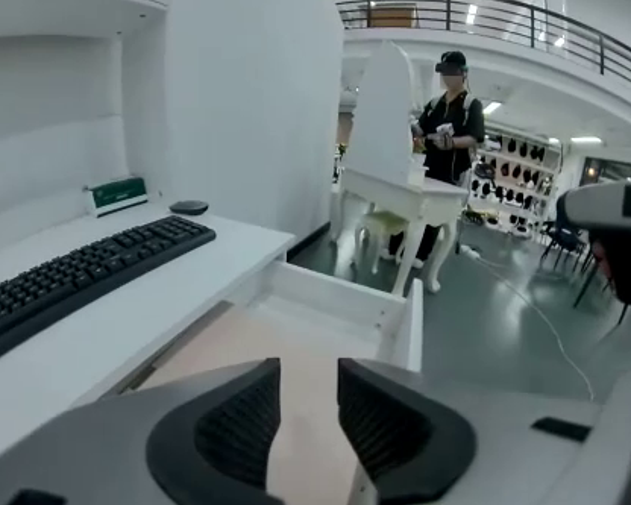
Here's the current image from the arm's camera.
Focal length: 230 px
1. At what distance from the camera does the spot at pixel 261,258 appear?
~357 millimeters
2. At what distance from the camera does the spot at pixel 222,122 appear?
~858 millimeters
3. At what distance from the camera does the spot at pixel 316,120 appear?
~1644 millimeters
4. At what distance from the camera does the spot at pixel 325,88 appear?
~1625 millimeters
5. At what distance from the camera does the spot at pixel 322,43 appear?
~1367 millimeters
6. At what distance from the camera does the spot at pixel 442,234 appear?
~1482 millimeters
